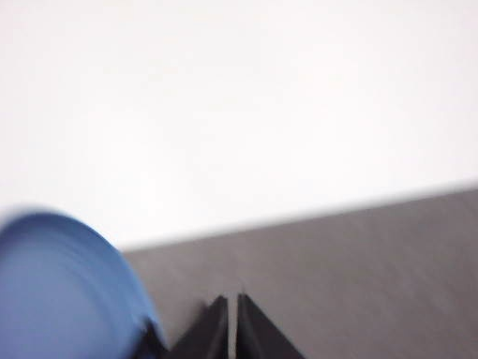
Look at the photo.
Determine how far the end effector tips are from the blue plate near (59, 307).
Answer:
26.7 centimeters
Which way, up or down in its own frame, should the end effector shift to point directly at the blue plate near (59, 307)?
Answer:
down
